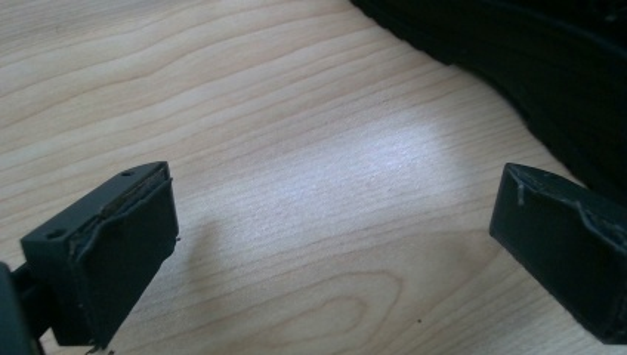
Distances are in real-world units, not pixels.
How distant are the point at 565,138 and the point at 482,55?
41mm

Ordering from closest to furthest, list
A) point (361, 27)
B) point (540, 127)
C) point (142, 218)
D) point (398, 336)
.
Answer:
point (142, 218)
point (398, 336)
point (540, 127)
point (361, 27)

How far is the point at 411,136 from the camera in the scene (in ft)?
0.40

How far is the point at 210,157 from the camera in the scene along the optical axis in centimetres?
11.8

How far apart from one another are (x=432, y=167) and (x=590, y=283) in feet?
0.20

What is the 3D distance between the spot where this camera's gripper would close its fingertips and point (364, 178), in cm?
0.9

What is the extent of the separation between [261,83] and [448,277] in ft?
0.33

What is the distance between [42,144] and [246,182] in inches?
3.15

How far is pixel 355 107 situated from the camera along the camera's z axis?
0.13m

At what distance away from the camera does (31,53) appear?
0.447 feet

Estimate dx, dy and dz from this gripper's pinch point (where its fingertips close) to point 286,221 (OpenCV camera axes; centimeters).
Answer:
(-1.9, 1.3, -0.2)

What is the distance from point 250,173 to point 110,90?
0.07 metres

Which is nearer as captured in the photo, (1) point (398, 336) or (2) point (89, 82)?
(1) point (398, 336)

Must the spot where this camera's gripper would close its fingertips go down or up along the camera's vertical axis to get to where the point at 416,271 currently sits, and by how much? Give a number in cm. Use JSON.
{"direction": "down", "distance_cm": 2.8}

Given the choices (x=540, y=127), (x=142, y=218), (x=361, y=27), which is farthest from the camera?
(x=361, y=27)

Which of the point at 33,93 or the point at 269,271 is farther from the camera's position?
the point at 33,93

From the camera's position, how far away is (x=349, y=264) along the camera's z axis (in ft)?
0.34

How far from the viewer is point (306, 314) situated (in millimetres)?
98

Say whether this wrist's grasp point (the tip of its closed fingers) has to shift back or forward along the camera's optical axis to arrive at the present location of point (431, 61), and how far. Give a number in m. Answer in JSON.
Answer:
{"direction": "forward", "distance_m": 0.024}

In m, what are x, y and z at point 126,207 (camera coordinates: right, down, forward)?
(-0.040, 0.006, 0.069)

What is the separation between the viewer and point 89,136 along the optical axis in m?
0.12

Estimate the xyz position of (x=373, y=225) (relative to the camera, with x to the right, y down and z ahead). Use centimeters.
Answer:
(2.0, 1.6, 10.9)

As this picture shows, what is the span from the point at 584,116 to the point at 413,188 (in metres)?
0.06

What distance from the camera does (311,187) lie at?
0.11 metres

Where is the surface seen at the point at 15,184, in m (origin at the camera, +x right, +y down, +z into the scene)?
(-0.107, 0.002, 0.114)

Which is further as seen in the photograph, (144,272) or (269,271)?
(269,271)

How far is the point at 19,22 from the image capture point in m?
0.14
